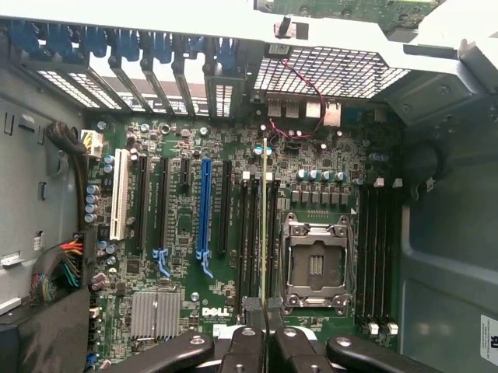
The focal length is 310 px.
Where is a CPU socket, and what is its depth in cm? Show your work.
Pixel: (315, 260)
Edges: (316, 224), (316, 306)
Size in pixels = 306 - 224 = 82 px
Actual size ≈ 8.4 cm
Depth = focal length · actual size / size in pixels = 310 · 8.4 / 82 = 31.8 cm
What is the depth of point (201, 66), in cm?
20.7
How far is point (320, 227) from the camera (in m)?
0.316
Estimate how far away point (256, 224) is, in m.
0.311
